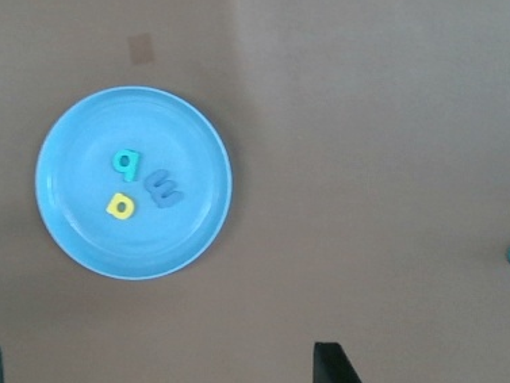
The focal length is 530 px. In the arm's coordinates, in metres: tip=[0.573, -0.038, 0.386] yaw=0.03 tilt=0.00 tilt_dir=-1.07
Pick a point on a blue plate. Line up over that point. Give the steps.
Blue plate: pixel (83, 233)
Going straight down, the gripper lands at: (184, 182)
Error right in the image ≈ -0.107 m
Error up in the image ≈ -0.052 m
Image right, in the arm's axes = (cos(yaw), sin(yaw)) = (cos(0.03), sin(0.03)) = (1.000, 0.030)
Image up, in the arm's axes = (-sin(yaw), cos(yaw)) = (-0.030, 1.000)
Move = error right · image right + error up · image up = -0.107 · (1.000, 0.030) + (-0.052) · (-0.030, 1.000) = (-0.105, -0.055) m
Target = tip + move = (0.573, -0.038) + (-0.105, -0.055) = (0.468, -0.093) m
Length of the move = √((-0.105)² + (-0.055)²) = 0.119 m
Lined up before the move (within 0.02 m)? 0.119 ≥ 0.02, so no
